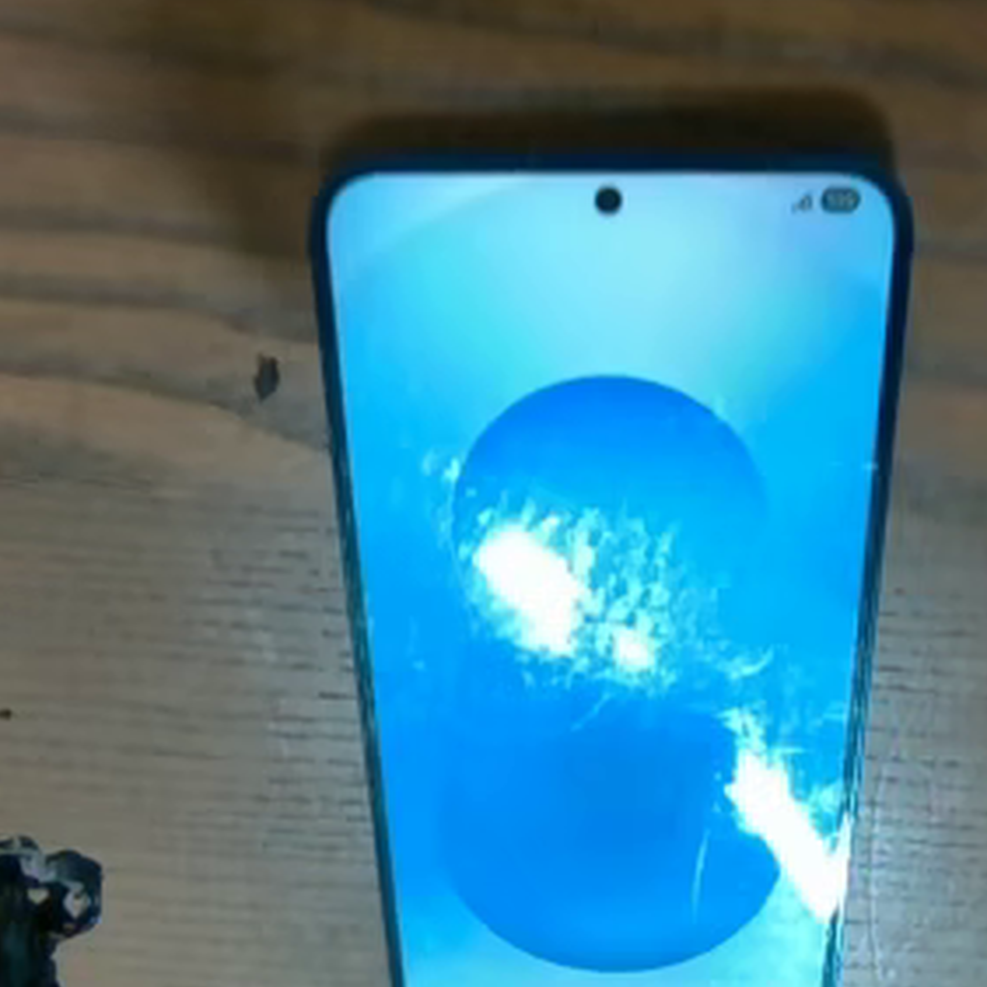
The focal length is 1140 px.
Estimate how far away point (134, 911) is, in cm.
19.9
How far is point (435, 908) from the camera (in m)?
0.187
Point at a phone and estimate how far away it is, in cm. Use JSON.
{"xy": [610, 323], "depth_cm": 14.8}
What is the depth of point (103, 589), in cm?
17.4
